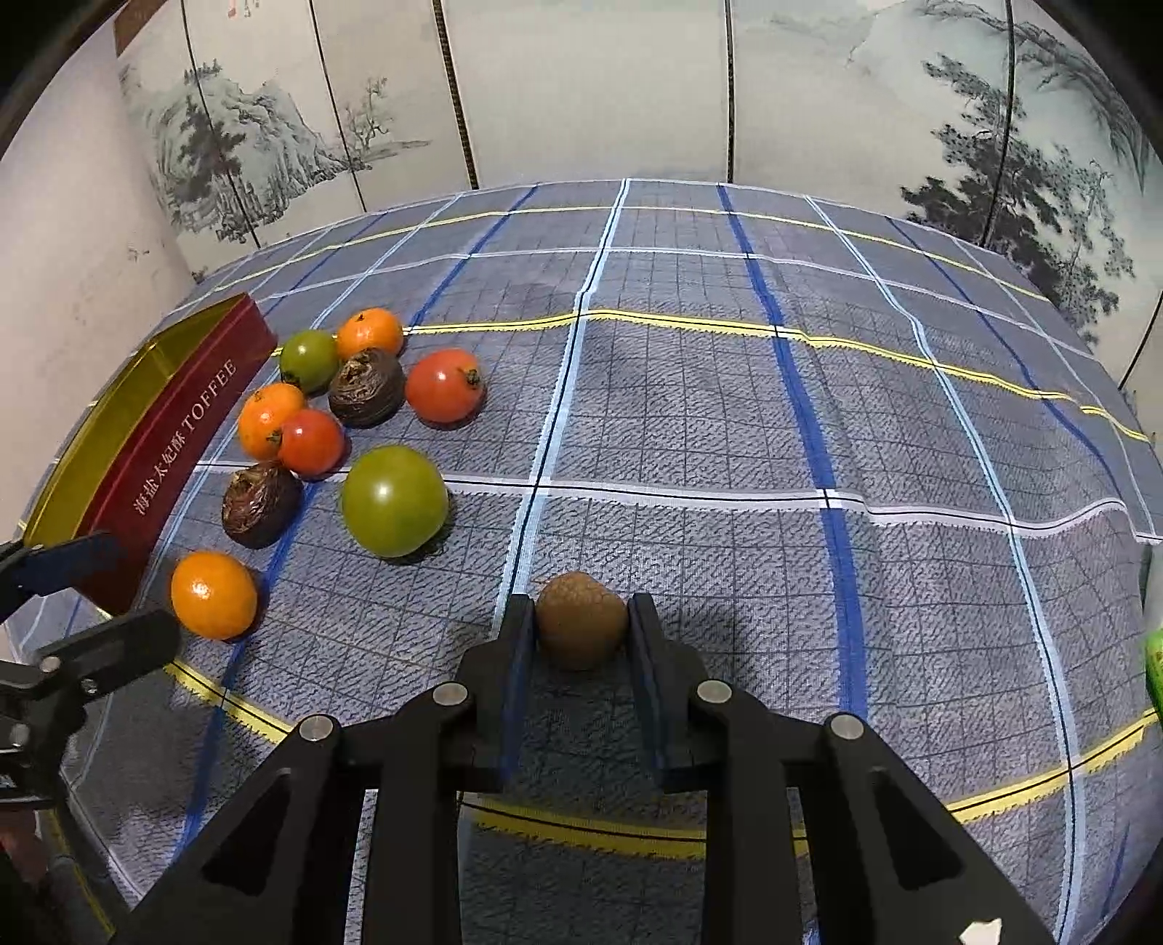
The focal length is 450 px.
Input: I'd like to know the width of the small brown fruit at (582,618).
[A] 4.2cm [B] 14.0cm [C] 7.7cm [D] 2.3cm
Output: [D] 2.3cm
